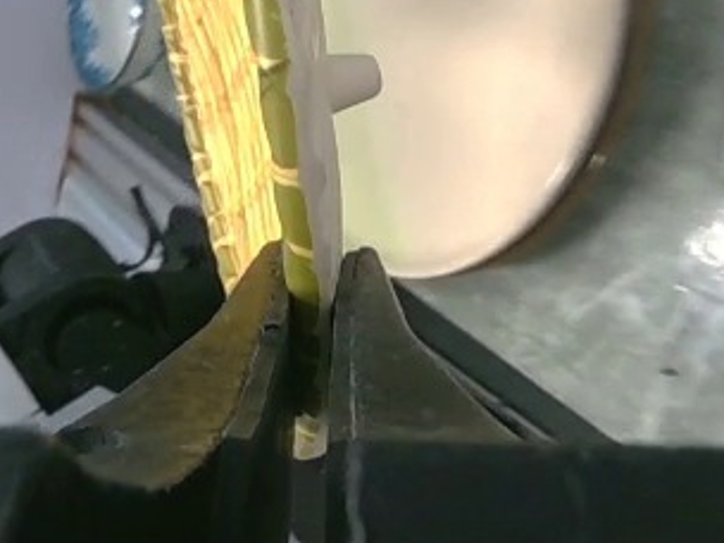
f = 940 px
[request] Hey, which is nearer the camera, the spot at pixel column 720, row 241 or the spot at pixel column 410, row 291? Answer in a sentence.
[reply] Of the two, the spot at pixel column 720, row 241 and the spot at pixel column 410, row 291, the one nearest the camera is the spot at pixel column 720, row 241.
[request] what is distance of the spot at pixel column 622, row 210 to the camera
Answer in a sentence.
[reply] The spot at pixel column 622, row 210 lies at roughly 34.6 cm from the camera.
[request] How far does the spot at pixel column 627, row 220 sit from the spot at pixel column 622, row 210? Answer in a sentence.
[reply] The Euclidean distance from the spot at pixel column 622, row 210 to the spot at pixel column 627, row 220 measures 0.4 cm.
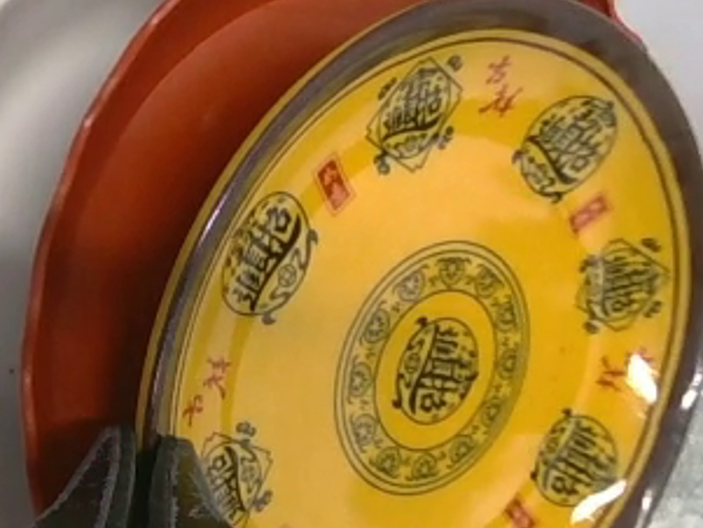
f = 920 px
[request] Hey, which is nearer the camera, the spot at pixel column 568, row 241 or the spot at pixel column 134, row 260? Answer in a sentence.
[reply] Of the two, the spot at pixel column 568, row 241 and the spot at pixel column 134, row 260, the one nearest the camera is the spot at pixel column 134, row 260.
[request] what is distance of the spot at pixel column 143, row 410 to the camera
Answer in a sentence.
[reply] The spot at pixel column 143, row 410 lies at roughly 14.2 cm from the camera.
[request] How far does the spot at pixel column 568, row 241 sit from the spot at pixel column 178, row 505? Answer in a sentence.
[reply] The Euclidean distance from the spot at pixel column 178, row 505 to the spot at pixel column 568, row 241 measures 13.3 cm.
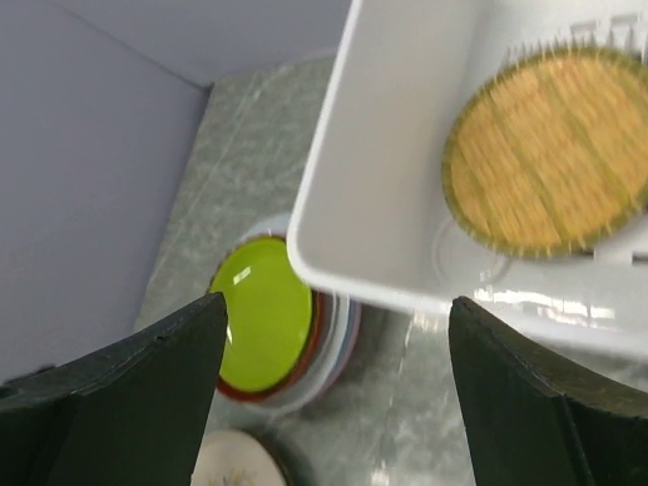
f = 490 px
[request] Hey, which is nearer the camera, the spot at pixel column 384, row 464 or the spot at pixel column 95, row 412? Answer in a sentence.
[reply] Of the two, the spot at pixel column 384, row 464 and the spot at pixel column 95, row 412, the one nearest the camera is the spot at pixel column 95, row 412.
[request] what is distance of the spot at pixel column 433, row 139 to the camera
Answer in a sentence.
[reply] The spot at pixel column 433, row 139 lies at roughly 44.8 cm from the camera.
[request] How far does the spot at pixel column 206, row 207 sit from the spot at pixel column 213, row 113? Answer in a sentence.
[reply] The Euclidean distance from the spot at pixel column 213, row 113 to the spot at pixel column 206, row 207 measures 17.4 cm.
